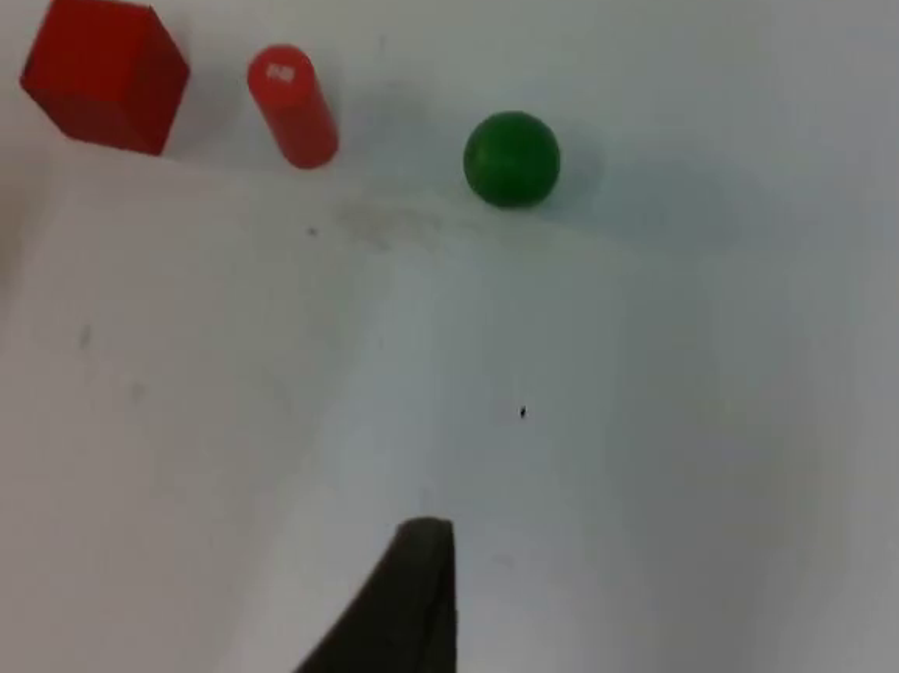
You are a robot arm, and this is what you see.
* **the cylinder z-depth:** 40.6 centimeters.
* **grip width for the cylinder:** 2.7 centimeters.
